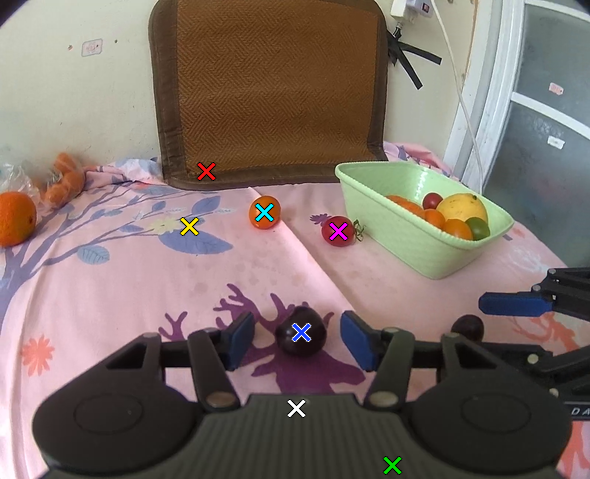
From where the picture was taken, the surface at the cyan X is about 10 inches away.
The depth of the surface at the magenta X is 9 inches.
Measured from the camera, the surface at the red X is 14 inches away.
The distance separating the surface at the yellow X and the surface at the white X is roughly 9 inches.
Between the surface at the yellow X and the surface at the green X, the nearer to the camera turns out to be the surface at the green X.
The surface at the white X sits 2 inches from the camera.
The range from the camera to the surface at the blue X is 6 inches.
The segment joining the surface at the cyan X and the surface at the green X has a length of 9 inches.
